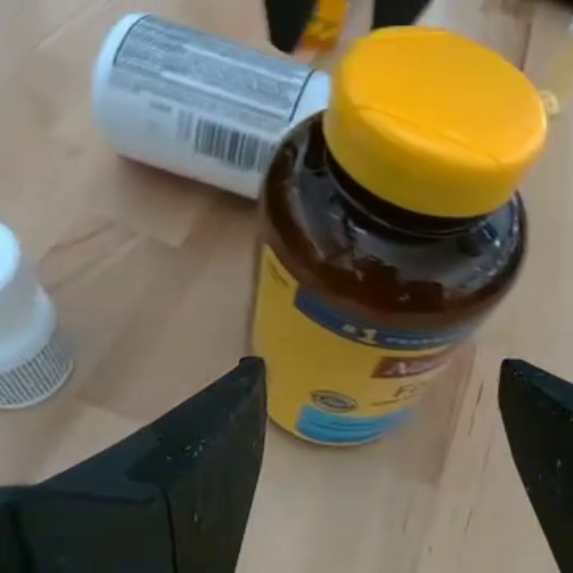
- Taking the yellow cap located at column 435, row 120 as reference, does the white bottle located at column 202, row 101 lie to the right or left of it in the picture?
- left
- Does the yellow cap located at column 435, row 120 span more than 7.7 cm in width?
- no
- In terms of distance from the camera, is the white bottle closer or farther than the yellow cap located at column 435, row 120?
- farther
